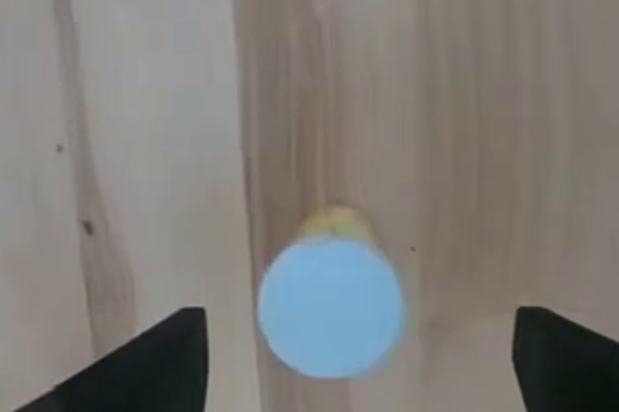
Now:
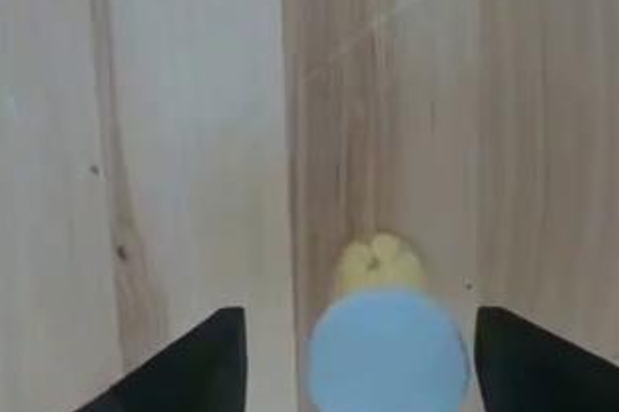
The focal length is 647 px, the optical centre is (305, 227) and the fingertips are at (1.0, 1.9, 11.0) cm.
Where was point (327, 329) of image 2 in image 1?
[277, 274]
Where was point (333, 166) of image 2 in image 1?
[284, 142]
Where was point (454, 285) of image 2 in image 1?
[400, 248]
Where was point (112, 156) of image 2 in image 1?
[76, 135]
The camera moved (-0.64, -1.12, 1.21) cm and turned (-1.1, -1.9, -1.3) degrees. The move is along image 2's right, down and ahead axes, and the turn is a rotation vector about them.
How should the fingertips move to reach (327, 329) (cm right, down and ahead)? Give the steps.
Match in image 1: (277, 274)
Lens distortion: small
Corrected for the turn = (277, 274) rotated by (1.1, 1.9, 1.3) degrees = (298, 261)
Shift in y = 261 - 329 = -68 px
Pixels from centre = 261 - 227 = 34 px
Depth = (focal length · move down - pixels from centre · move ahead) / shift = (647 · (-1.12) - 34 · 1.21) / (-68) = (-724.64 - 41.14) / (-68) = -765.78 / (-68) = 11.3 cm
Right of the camera = (x - centre x) · depth / focal length = (327 - 305) · 11.3 / 647 = 0.4 cm
Down from the camera = (y - centre y) · depth / focal length = (329 - 227) · 11.3 / 647 = 1.8 cm
Offset = (right, down, depth) - fingertips = (0.4, 1.8, 11.3) - (1.0, 1.9, 11.0) = (-0.6, -0.1, 0.3) cm
Would closing now pinch that exact spot? yes
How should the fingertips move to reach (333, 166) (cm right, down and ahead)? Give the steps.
Match in image 1: (284, 142)
Lens distortion: small
Corrected for the turn = (284, 142) rotated by (1.1, 1.9, 1.3) degrees = (308, 129)
Shift in y = 129 - 166 = -37 px
Pixels from centre = 129 - 227 = -98 px
Depth = (focal length · move down - pixels from centre · move ahead) / shift = (647 · (-1.12) - (-98) · 1.21) / (-37) = (-724.64 - (-118.58)) / (-37) = -606.06 / (-37) = 16.4 cm
Right of the camera = (x - centre x) · depth / focal length = (333 - 305) · 16.4 / 647 = 0.7 cm
Down from the camera = (y - centre y) · depth / focal length = (166 - 227) · 16.4 / 647 = -1.5 cm
Offset = (right, down, depth) - fingertips = (0.7, -1.5, 16.4) - (1.0, 1.9, 11.0) = (-0.3, -3.4, 5.4) cm
Would closing now pinch that exact spot? no
